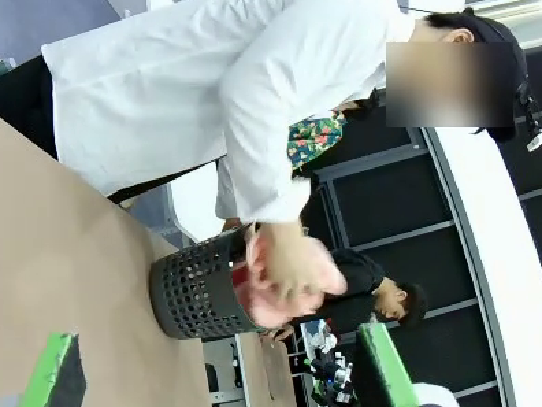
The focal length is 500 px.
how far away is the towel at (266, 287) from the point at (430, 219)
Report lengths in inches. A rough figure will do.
165 in

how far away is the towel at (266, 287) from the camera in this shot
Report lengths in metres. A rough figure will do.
0.92 m

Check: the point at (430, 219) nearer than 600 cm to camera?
yes

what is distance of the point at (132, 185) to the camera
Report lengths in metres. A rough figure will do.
1.01 m

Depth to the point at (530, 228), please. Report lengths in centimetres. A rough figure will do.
423 cm

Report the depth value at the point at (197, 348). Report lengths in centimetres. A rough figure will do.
123 cm

